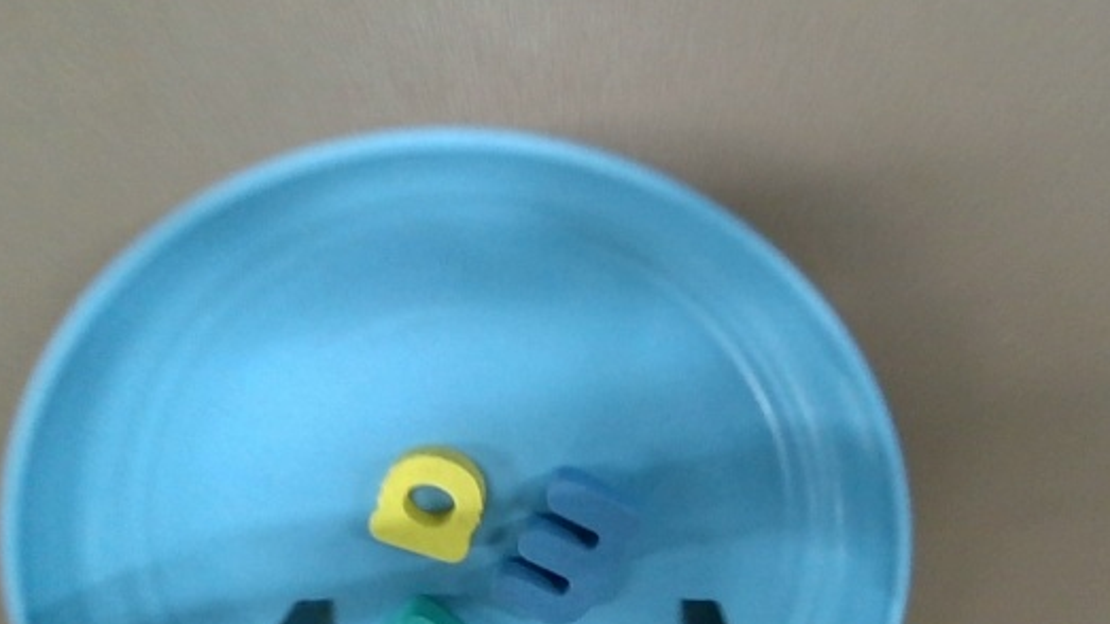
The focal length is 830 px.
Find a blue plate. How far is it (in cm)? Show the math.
Pixel: (194, 359)
Edge pixels: (5, 477), (905, 477)
Size in pixels = 905 - 5 = 900 px
Real size ≈ 18.9 cm
Distance from the camera = focal length × real size / size in pixels = 830 × 18.9 / 900 = 17.4 cm
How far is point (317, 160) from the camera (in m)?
0.159
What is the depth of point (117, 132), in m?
0.181
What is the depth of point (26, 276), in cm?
18.8
